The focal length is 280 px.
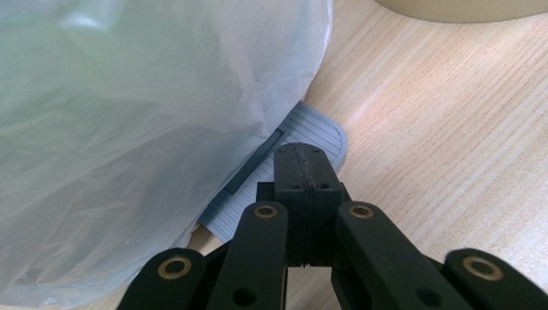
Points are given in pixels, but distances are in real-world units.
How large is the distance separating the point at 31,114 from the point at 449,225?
118mm

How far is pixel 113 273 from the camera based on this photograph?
0.089m

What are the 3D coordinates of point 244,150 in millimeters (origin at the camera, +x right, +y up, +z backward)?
(-10, 2, -100)

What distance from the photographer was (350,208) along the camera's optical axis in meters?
0.069

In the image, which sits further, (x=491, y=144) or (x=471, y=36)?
(x=471, y=36)

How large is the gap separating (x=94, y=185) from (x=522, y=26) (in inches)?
6.80

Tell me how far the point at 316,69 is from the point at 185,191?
0.062 metres

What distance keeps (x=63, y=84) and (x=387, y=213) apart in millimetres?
107

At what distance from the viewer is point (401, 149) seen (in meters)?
0.118

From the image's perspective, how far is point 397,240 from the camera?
57 millimetres

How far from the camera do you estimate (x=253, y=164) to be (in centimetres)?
11.5

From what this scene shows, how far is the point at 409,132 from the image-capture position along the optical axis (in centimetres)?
12.0

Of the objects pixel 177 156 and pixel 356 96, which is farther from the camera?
pixel 356 96

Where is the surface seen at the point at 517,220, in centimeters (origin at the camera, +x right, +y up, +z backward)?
(8.2, -2.2, -9.4)

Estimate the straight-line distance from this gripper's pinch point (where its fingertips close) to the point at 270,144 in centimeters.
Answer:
1.8

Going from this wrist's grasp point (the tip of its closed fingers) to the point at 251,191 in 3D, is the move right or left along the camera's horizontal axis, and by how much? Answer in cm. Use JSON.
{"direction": "left", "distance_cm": 1.9}

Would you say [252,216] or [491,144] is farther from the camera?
[491,144]

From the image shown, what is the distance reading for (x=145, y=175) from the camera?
2.87 inches

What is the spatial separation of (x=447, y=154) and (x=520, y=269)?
44 millimetres

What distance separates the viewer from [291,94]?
0.324 feet

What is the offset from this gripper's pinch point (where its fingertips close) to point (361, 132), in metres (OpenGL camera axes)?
(0.030, 0.018, -0.014)

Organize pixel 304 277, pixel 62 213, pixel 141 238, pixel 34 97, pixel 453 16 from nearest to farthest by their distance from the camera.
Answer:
pixel 34 97 < pixel 62 213 < pixel 141 238 < pixel 304 277 < pixel 453 16

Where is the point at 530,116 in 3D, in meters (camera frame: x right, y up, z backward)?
(0.098, 0.015, -0.106)

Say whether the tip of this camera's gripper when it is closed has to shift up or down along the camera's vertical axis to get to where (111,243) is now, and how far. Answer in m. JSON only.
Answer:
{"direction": "down", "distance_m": 0.018}

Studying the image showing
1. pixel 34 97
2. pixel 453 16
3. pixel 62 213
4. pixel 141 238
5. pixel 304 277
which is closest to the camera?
pixel 34 97

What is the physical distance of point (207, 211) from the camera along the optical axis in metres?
0.111

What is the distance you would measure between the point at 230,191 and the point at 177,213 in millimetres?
24
